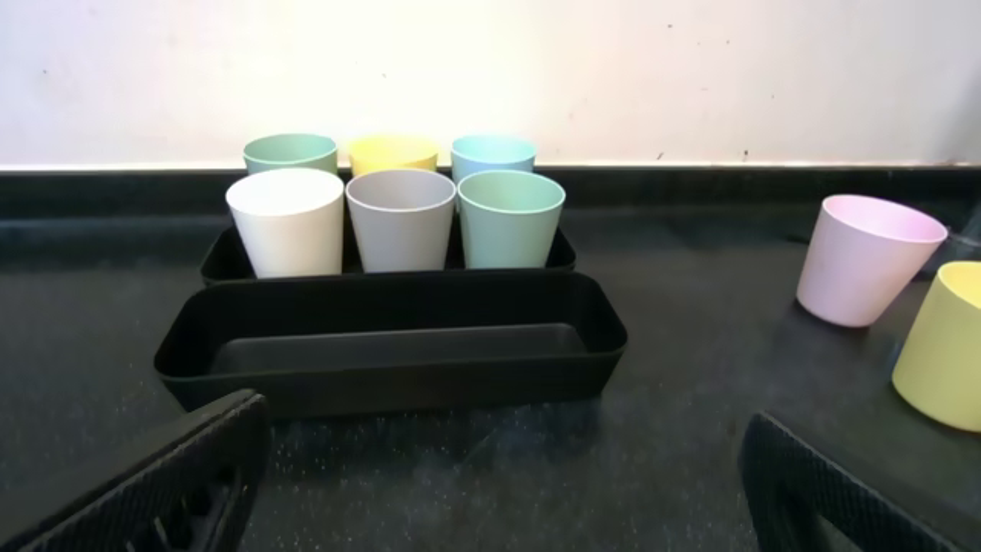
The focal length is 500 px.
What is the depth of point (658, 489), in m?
0.266
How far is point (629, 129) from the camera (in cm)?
52.1
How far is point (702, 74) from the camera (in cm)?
49.6
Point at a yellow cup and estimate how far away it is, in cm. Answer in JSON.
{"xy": [938, 365], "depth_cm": 31.1}
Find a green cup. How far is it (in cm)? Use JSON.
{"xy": [523, 235], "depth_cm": 35.2}
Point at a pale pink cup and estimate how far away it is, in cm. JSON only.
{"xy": [877, 238], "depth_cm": 35.0}
